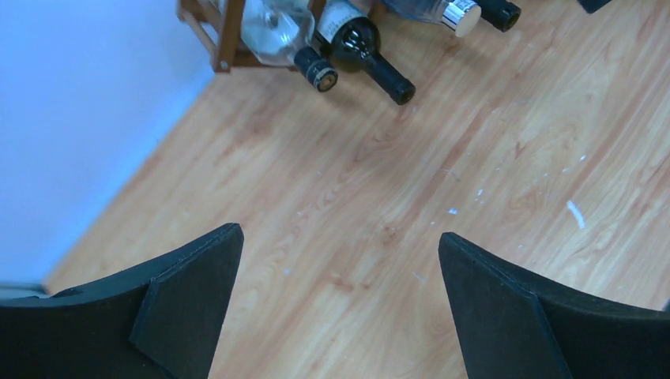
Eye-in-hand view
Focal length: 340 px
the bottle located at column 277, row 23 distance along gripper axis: 31 centimetres
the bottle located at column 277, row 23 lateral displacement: 8 centimetres left
